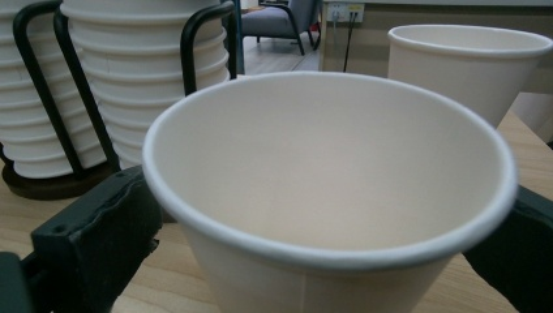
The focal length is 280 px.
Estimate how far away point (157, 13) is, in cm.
13.3
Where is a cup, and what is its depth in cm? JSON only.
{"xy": [471, 61], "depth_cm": 14.7}
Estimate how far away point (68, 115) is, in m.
0.196
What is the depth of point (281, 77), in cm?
9.7
